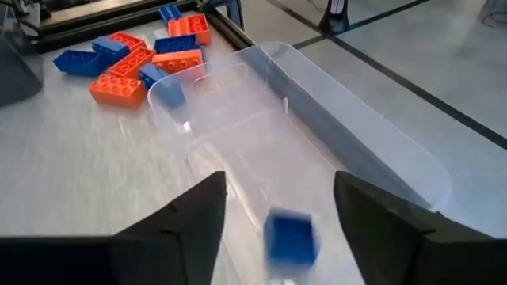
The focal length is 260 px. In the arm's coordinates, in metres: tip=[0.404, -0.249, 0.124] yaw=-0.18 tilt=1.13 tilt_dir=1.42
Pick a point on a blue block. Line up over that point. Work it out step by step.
Blue block: at (288, 237)
Spot straight below the gripper: (275, 275)
Error right in the picture ≈ 0.009 m
Error up in the picture ≈ 0.017 m
Picture right, in the arm's axes = (cos(yaw), sin(yaw)) = (cos(-0.18), sin(-0.18)) = (0.984, -0.179)
Picture up, in the arm's axes = (-sin(yaw), cos(yaw)) = (0.179, 0.984)
Move = error right · picture right + error up · picture up = 0.009 · (0.984, -0.179) + 0.017 · (0.179, 0.984) = (0.012, 0.015) m
Target = tip + move = (0.404, -0.249) + (0.012, 0.015) = (0.416, -0.234) m
Distance to move = √(0.012² + 0.015²) = 0.019 m
Already lined up (within 0.02 m)? 0.019 < 0.02, so yes
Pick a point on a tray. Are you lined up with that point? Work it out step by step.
Tray: at (356, 142)
Spot straight below the gripper: (275, 275)
Error right in the picture ≈ 0.078 m
Error up in the picture ≈ 0.101 m
Picture right, in the arm's axes = (cos(yaw), sin(yaw)) = (cos(-0.18), sin(-0.18)) = (0.984, -0.179)
Picture up, in the arm's axes = (-sin(yaw), cos(yaw)) = (0.179, 0.984)
Move = error right · picture right + error up · picture up = 0.078 · (0.984, -0.179) + 0.101 · (0.179, 0.984) = (0.095, 0.085) m
Target = tip + move = (0.404, -0.249) + (0.095, 0.085) = (0.499, -0.164) m
Distance to move = √(0.095² + 0.085²) = 0.127 m
Lined up (within 0.02 m)? 0.127 ≥ 0.02, so no
